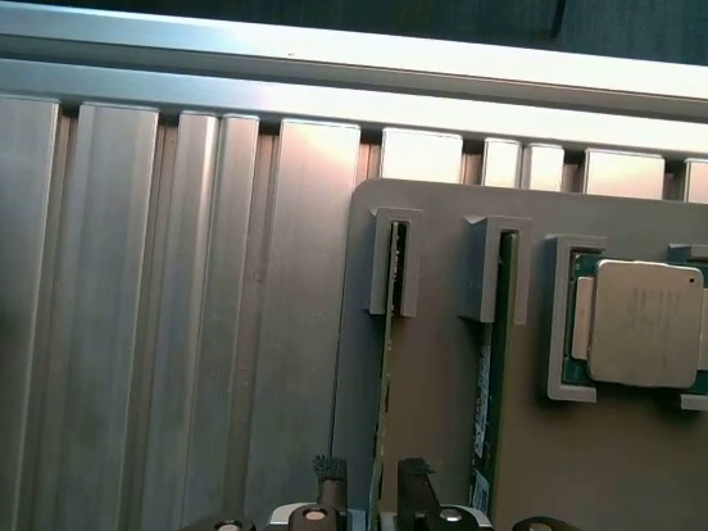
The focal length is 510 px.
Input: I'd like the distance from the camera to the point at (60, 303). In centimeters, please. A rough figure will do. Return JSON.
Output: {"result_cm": 19}
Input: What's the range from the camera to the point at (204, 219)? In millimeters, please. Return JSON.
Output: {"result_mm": 195}
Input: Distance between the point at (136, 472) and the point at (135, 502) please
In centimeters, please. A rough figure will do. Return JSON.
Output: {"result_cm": 1}
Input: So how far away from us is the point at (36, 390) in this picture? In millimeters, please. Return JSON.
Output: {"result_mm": 192}
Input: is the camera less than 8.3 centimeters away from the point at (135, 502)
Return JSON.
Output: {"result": false}
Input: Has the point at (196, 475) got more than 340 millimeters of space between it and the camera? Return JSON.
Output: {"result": false}
